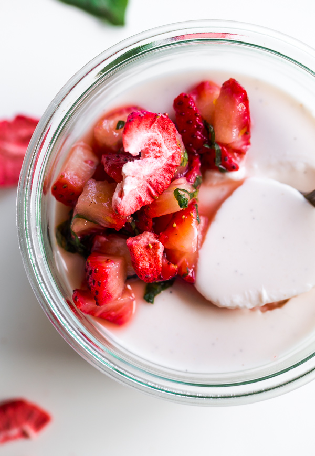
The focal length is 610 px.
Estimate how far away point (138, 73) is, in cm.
17.6
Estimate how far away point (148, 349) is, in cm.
17.4
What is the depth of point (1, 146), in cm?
18.6
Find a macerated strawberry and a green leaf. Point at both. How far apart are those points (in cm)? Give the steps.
Macerated strawberry: at (149, 162), depth ≈ 15.1 cm
Green leaf: at (156, 289), depth ≈ 17.0 cm
Gap in the image plane ≈ 3.4 cm
Depth gap = 17.0 - 15.1 = 1.9 cm
Distance = sqrt(gap in the image plane^2 + depth gap^2) = sqrt(3.4^2 + 1.9^2) = 3.9 cm
